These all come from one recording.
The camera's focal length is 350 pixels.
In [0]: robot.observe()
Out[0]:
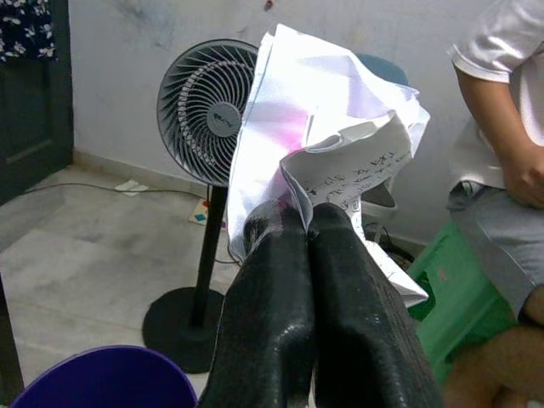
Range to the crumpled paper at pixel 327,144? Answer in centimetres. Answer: 9.6 cm
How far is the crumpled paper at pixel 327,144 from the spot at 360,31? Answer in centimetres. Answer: 129.6 cm
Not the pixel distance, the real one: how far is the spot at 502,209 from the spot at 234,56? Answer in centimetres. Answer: 54.9 cm
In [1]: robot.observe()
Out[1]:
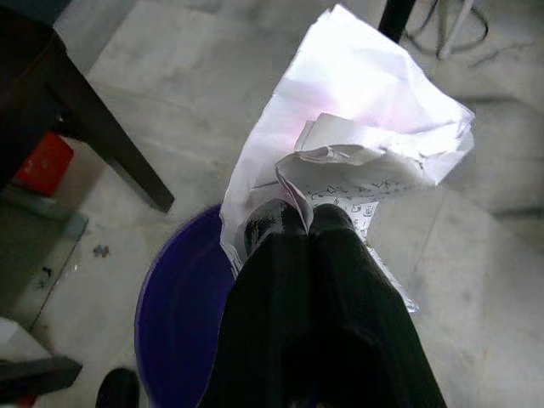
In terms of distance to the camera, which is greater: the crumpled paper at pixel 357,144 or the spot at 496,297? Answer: The spot at 496,297
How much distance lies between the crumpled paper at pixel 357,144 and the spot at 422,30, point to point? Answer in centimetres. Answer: 90.2 cm
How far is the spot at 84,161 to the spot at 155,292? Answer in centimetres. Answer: 50.4 cm
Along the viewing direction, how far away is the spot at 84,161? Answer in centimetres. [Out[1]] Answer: 75.5 cm
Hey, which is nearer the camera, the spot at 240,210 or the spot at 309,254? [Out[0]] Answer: The spot at 309,254
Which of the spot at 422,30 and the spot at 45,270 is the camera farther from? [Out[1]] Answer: The spot at 422,30
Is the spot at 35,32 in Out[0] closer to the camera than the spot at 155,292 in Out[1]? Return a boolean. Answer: False
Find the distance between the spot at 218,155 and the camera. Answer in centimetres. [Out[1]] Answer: 74.2 cm
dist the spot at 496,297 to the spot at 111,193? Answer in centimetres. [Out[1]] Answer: 77.6 cm
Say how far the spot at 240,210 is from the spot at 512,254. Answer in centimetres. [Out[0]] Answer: 63.3 cm
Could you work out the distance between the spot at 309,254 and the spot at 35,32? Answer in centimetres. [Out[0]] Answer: 131.3 cm
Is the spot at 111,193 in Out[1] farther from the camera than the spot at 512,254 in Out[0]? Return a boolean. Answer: True
